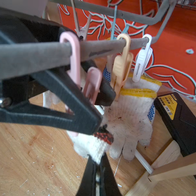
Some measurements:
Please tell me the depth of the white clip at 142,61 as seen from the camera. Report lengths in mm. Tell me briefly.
That's 169mm.
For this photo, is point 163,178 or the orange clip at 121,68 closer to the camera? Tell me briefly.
Looks like the orange clip at 121,68.
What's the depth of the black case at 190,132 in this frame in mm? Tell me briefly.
The depth is 313mm.
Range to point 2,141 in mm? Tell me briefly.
Approximately 331mm.
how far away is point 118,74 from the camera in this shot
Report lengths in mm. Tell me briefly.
Around 136mm.
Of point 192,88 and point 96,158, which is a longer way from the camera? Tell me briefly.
Point 192,88 is more distant.
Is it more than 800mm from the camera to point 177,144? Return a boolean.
false
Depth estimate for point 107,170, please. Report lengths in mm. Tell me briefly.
About 72mm from the camera.
